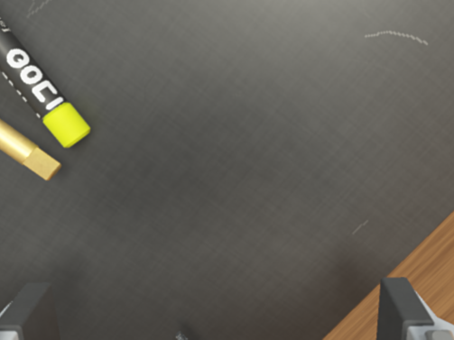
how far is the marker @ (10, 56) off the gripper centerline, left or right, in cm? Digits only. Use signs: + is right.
-6.8

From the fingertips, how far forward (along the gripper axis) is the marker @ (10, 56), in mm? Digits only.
27

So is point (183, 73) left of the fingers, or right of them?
left

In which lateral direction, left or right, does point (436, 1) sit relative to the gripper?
right

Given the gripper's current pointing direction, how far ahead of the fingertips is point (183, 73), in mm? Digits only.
37

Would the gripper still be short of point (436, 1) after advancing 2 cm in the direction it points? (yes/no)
yes

